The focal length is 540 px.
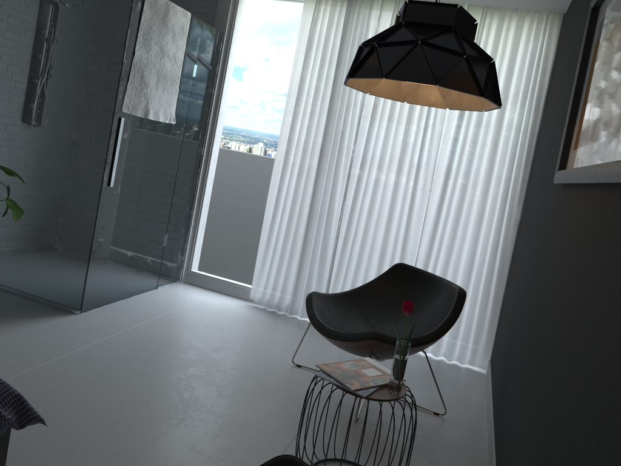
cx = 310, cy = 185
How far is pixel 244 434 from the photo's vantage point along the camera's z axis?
93.2 inches

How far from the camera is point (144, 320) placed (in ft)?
11.5

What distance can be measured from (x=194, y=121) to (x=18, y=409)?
3.01 meters

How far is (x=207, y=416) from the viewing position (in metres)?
2.46

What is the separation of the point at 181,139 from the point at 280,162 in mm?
784

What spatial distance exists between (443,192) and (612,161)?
2.44 m

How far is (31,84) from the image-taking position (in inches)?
138

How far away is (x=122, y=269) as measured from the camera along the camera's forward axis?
3726 mm

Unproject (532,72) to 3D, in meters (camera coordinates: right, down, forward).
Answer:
(1.51, -0.76, 3.63)

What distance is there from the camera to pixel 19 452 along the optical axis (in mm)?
1965

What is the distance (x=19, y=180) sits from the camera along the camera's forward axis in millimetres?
3543

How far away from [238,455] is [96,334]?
1.36 m

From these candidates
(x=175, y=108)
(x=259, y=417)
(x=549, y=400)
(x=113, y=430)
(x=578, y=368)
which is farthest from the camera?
(x=175, y=108)

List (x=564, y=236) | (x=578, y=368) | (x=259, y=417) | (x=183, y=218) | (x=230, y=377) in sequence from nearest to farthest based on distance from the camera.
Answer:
(x=578, y=368) < (x=564, y=236) < (x=259, y=417) < (x=230, y=377) < (x=183, y=218)

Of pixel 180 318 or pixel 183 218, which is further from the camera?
pixel 183 218

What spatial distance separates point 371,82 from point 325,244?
202 centimetres

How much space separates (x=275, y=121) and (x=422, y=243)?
1.52 metres

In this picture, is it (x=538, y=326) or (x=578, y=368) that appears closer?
(x=578, y=368)

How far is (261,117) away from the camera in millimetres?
4377

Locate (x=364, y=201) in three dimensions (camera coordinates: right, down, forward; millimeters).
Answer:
(399, 119, 3986)

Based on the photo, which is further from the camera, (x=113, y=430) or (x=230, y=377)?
(x=230, y=377)

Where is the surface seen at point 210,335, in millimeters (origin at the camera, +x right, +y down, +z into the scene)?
(-642, 969, 3448)

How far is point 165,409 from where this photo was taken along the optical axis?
245 centimetres
